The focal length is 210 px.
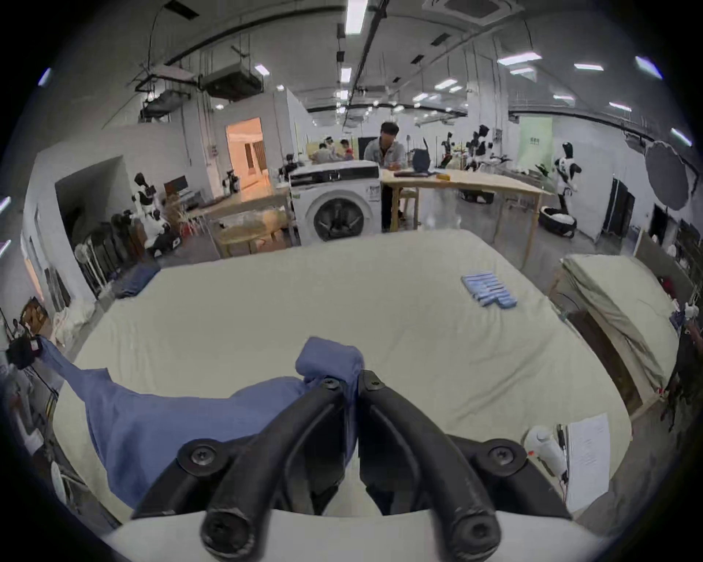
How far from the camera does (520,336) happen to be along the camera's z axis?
41.5 centimetres

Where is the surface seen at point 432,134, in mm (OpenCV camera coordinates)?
(2952, -5361, 5986)

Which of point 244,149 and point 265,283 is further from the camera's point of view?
point 244,149

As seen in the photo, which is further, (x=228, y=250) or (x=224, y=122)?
(x=224, y=122)

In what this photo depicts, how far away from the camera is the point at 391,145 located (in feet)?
6.501

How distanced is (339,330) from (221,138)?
6.830m

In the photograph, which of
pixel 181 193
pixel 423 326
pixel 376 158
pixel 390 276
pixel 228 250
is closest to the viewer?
pixel 423 326

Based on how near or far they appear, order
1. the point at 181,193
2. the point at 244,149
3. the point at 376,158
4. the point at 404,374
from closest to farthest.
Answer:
the point at 404,374
the point at 376,158
the point at 181,193
the point at 244,149

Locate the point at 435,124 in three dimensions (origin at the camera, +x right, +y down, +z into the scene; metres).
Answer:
(3.030, -5.667, 5.765)

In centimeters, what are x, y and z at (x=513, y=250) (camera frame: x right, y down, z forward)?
(186.5, -35.4, 191.3)

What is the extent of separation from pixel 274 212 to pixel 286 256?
1.387 m

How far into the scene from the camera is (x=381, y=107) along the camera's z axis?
18.758 feet

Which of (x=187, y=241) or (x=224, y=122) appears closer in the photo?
(x=187, y=241)

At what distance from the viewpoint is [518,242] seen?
207.3cm

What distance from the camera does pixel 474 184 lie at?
4.126 feet

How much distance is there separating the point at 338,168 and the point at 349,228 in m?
0.439

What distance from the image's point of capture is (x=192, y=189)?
4358 mm

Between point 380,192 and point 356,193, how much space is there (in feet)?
0.511

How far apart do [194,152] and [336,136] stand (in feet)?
15.766

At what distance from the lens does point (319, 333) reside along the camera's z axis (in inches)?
19.75

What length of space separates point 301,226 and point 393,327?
3.655 feet

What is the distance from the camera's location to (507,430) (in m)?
0.249

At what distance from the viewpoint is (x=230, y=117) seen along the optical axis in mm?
4041
